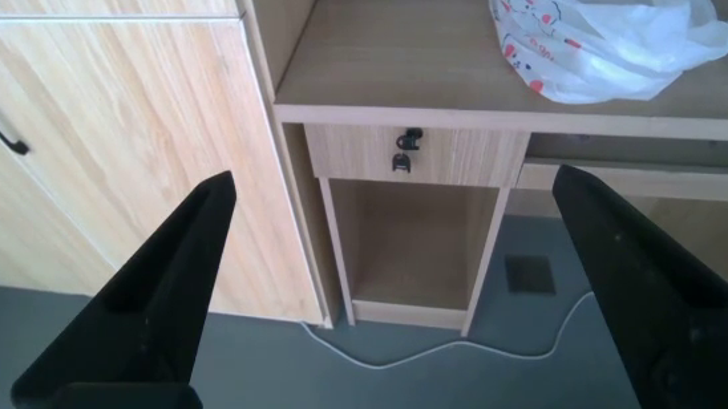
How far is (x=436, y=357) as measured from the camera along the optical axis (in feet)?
3.089

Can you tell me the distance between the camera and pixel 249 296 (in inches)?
34.08

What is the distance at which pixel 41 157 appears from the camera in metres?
0.619

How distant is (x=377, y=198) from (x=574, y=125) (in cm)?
60.8

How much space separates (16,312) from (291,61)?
936 millimetres

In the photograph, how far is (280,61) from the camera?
52.4 cm

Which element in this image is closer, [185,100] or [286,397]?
[185,100]

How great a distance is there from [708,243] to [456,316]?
0.505 m

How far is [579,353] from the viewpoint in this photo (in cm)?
92.8

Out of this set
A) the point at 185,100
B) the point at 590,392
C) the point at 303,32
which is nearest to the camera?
the point at 185,100

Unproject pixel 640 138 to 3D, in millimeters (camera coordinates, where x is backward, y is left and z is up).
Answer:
(-551, -345, 82)

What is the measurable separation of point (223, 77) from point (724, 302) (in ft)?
1.577

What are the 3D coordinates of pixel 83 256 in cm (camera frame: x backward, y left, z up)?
(-83.2, 54.4, -10.2)

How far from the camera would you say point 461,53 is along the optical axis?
54.8cm

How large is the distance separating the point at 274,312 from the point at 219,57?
1.921 feet

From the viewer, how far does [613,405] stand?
2.848 feet

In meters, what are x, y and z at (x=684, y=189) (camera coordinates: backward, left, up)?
(-0.555, -0.401, 0.019)

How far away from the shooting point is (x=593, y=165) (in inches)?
21.49

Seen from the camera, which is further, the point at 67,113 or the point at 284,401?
the point at 284,401

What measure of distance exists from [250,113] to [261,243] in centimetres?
26.8

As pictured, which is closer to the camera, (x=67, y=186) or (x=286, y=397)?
(x=67, y=186)

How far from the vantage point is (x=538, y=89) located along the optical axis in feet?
1.581

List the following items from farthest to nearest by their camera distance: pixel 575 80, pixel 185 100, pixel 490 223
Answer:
pixel 490 223
pixel 185 100
pixel 575 80
